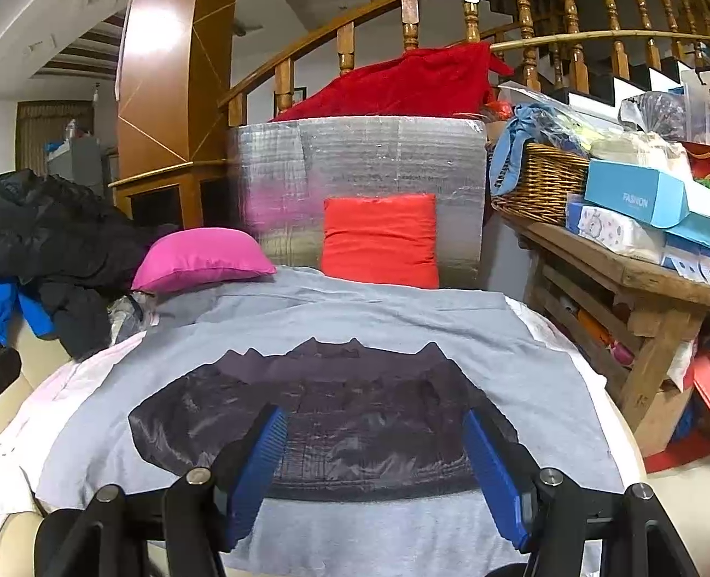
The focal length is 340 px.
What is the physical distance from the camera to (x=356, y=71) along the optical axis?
3.653 ft

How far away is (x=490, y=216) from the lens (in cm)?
123.0

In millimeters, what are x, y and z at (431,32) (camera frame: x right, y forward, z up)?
(885, 3188, 3196)

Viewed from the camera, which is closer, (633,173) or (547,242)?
(633,173)

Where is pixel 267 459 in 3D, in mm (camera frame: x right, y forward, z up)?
(-28, 93, -53)

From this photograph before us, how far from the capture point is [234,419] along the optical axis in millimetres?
416

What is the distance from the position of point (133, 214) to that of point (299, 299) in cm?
87.4

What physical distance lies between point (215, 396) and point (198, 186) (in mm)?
942

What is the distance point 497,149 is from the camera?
797 mm

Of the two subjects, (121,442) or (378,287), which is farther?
(378,287)

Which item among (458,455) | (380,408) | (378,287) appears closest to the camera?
(458,455)

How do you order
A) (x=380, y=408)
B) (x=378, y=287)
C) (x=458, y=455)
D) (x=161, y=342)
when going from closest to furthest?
1. (x=458, y=455)
2. (x=380, y=408)
3. (x=161, y=342)
4. (x=378, y=287)

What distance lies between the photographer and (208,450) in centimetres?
35.9

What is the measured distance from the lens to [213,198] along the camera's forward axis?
4.105 feet

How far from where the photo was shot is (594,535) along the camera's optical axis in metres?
0.052

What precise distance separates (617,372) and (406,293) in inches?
26.13

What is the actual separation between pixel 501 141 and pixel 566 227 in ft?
0.945

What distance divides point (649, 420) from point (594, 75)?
4.996 ft

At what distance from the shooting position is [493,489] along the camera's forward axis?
7.7 centimetres

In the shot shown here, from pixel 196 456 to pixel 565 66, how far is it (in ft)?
11.412

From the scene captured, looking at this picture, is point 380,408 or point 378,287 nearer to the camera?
point 380,408

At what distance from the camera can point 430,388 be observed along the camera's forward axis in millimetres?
490

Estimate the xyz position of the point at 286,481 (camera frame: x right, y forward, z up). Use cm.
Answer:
(-8.3, 33.9, -22.1)
